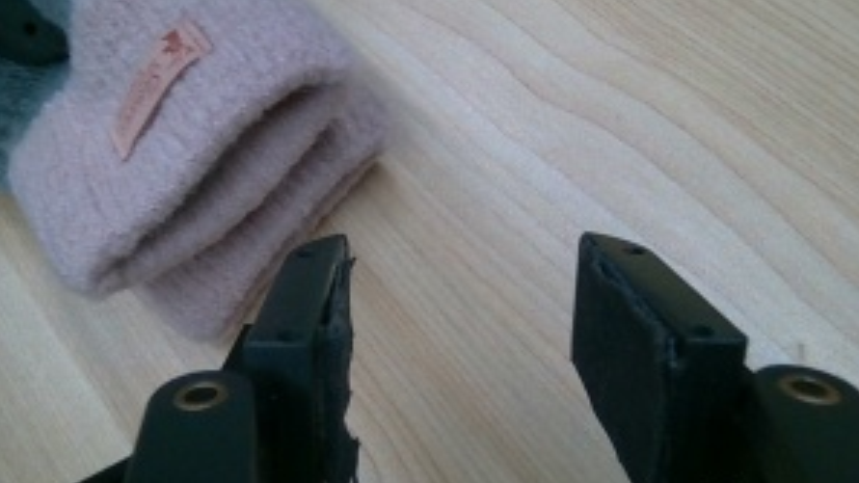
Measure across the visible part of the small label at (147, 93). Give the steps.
Actual size ≈ 3.1 cm
Edges: (113, 138), (197, 27)
Size in the image = √((197 - 113)² + (138 - 27)²) = 139 px
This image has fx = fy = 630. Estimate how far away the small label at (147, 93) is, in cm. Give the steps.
Depth = focal length × actual size / size in the image = 630 × 3.1 / 139 = 14.1 cm
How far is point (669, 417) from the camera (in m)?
0.072
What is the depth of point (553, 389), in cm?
15.6
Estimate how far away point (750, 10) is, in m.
0.187
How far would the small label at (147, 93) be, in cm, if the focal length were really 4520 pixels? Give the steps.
Depth = focal length × actual size / size in the image = 4520 × 3.1 / 139 = 100.8 cm
